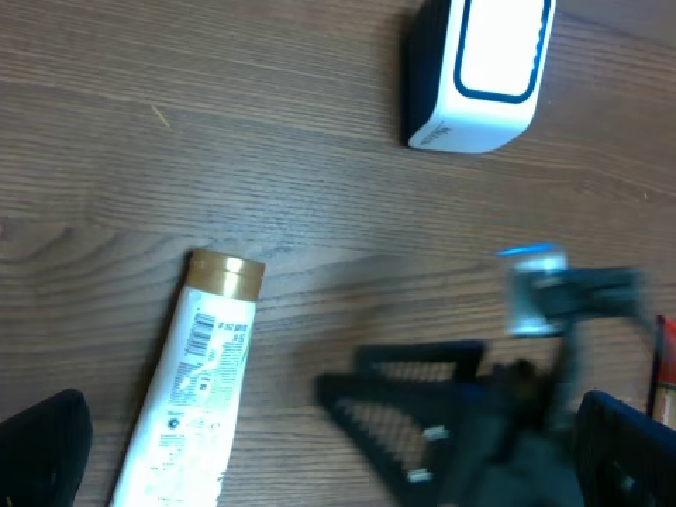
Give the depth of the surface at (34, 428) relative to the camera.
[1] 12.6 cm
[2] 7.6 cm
[2]
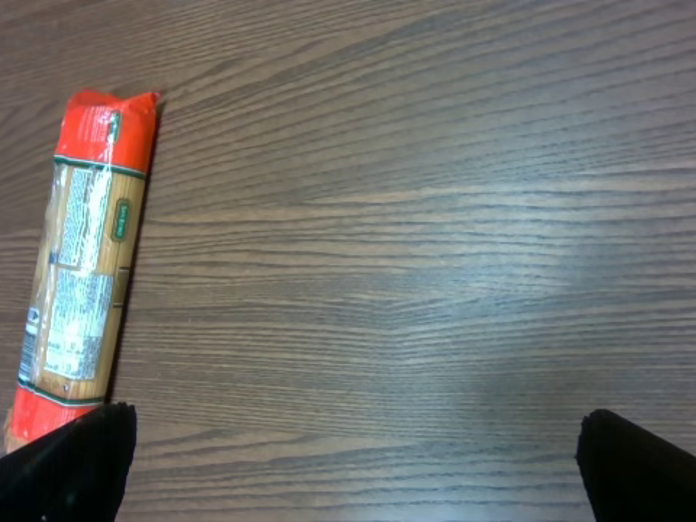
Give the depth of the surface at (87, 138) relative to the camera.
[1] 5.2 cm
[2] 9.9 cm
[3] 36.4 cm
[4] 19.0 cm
[3]
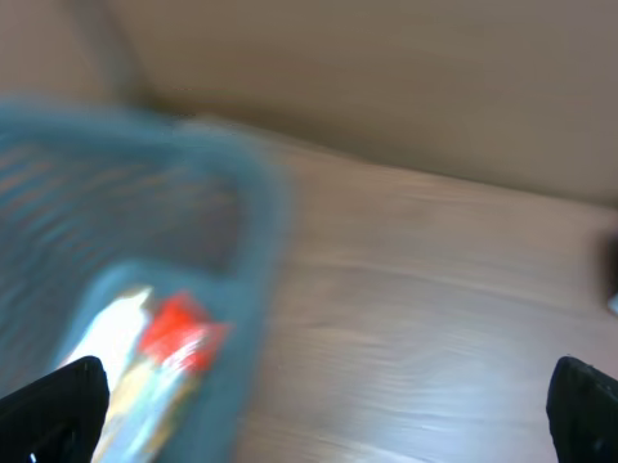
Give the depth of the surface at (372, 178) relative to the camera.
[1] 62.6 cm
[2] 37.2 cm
[1]
